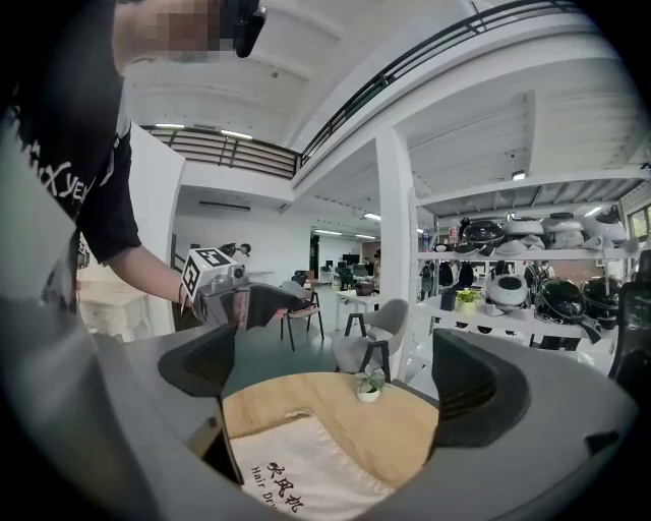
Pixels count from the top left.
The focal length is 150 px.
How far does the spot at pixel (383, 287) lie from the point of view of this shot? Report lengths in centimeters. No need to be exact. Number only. 127
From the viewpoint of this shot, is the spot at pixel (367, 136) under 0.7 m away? nope
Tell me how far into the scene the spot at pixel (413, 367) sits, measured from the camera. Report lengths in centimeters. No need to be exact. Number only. 141
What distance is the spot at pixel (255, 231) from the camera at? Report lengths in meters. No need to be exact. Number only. 3.80
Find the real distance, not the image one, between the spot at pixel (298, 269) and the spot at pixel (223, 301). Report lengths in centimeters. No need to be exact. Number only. 437
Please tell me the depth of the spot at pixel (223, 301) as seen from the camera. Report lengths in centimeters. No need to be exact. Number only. 20
